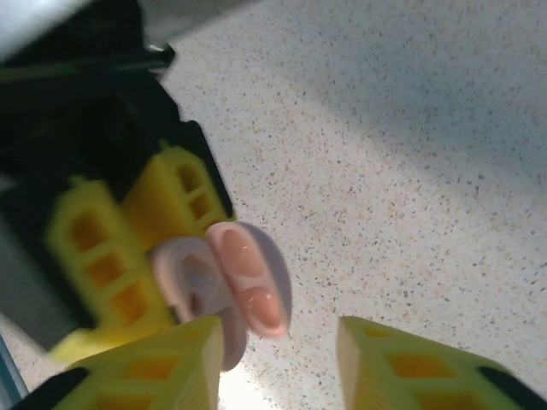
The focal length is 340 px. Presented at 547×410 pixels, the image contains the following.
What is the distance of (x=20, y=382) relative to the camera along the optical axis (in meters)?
0.371

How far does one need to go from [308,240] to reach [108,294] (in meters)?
0.215

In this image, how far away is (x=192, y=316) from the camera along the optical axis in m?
0.102

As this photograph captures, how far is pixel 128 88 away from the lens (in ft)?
0.352

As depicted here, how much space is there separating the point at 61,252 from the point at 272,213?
233mm

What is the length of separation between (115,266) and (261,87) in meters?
0.289

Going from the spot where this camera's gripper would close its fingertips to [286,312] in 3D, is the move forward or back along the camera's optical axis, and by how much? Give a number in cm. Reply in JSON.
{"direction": "forward", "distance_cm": 2.0}

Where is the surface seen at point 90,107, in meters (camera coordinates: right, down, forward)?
(-0.056, -0.031, 0.101)

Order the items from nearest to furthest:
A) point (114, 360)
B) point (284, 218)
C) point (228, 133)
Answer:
point (114, 360), point (284, 218), point (228, 133)

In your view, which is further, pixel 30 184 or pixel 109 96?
pixel 109 96

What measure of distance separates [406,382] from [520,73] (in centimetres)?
29.3

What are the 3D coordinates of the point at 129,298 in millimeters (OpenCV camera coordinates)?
(-41, 25, 93)

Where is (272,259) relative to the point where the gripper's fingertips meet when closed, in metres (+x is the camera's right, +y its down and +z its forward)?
(-0.002, -0.018, 0.018)

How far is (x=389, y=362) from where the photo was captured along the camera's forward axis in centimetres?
6.8

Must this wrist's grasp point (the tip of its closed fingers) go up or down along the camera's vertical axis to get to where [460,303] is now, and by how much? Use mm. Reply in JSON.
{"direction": "down", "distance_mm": 34}

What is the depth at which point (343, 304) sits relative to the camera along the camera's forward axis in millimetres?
268

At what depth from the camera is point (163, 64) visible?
0.408 ft

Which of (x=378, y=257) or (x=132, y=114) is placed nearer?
(x=132, y=114)

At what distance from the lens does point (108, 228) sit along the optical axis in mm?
90

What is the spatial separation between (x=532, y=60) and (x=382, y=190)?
0.492ft

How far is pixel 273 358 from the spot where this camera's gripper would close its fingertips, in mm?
206

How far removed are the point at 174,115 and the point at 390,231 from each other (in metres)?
0.203

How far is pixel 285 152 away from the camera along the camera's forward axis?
31.6cm

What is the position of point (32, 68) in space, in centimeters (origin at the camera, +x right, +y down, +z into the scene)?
(-6.7, -3.9, 9.1)

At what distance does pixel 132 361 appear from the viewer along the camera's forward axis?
0.070 metres

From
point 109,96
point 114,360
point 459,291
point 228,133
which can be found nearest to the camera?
point 114,360

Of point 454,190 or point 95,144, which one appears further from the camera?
point 454,190
